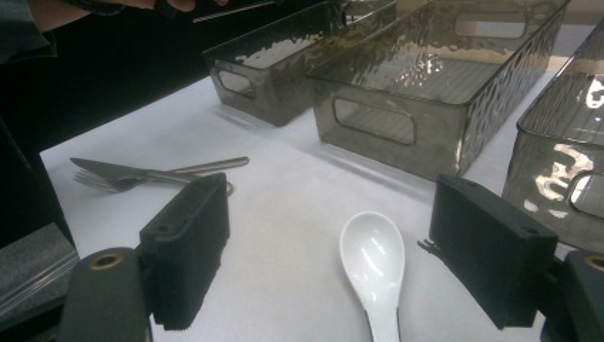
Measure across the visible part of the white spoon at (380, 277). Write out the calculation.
Actual span ≈ 3.4 cm
Opposite edges: (348, 277), (402, 277)
Apparent span = 402 - 348 = 54 px
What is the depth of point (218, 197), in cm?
9.0
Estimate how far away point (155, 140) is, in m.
0.421
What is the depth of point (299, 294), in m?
0.208
